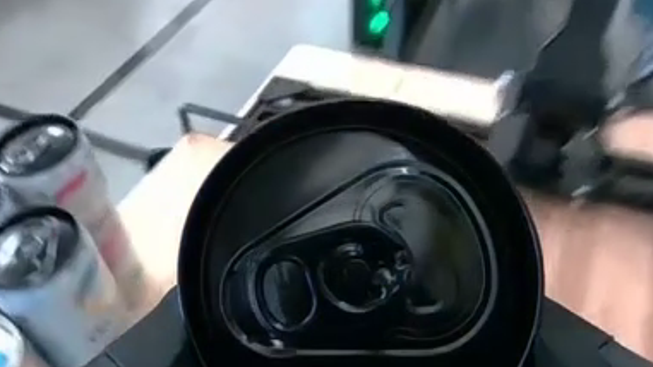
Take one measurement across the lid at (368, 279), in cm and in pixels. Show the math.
Actual size ≈ 5.4 cm
Endpoints: (186, 316), (537, 246)
Size in the image = √((537 − 186)² + (316 − 246)²) = 358 px
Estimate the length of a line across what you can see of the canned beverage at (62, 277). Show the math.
Actual size ≈ 5.1 cm
Endpoints: (15, 321), (94, 248)
Size in the image = √((94 − 15)² + (321 − 248)²) = 108 px
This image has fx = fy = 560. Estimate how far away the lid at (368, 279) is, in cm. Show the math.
Distance = focal length × actual size / size in the image = 560 × 5.4 / 358 = 8.4 cm
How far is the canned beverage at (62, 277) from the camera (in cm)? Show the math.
Distance = focal length × actual size / size in the image = 560 × 5.1 / 108 = 26.4 cm
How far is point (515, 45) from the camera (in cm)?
215.8
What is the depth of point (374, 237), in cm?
8.8
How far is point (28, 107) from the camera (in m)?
2.35
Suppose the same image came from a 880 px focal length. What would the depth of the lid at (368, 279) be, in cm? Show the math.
Distance = focal length × actual size / size in the image = 880 × 5.4 / 358 = 13.3 cm
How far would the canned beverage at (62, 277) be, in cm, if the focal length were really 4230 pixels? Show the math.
Distance = focal length × actual size / size in the image = 4230 × 5.1 / 108 = 199.8 cm
